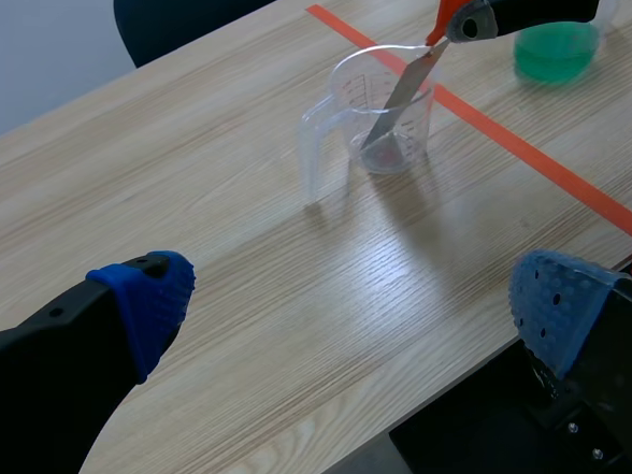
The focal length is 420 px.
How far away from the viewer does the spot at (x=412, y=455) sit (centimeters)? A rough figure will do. Maybe 46 centimeters.
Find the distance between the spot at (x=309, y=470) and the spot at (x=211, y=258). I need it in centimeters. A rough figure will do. Looks like 20 centimeters.
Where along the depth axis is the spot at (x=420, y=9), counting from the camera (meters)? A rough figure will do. 0.56 meters, roughly.
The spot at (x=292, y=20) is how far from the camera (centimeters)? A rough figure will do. Approximately 61 centimeters.
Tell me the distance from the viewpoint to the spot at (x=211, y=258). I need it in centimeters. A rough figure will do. It's about 38 centimeters away.
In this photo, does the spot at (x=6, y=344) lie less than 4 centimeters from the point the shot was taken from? No.
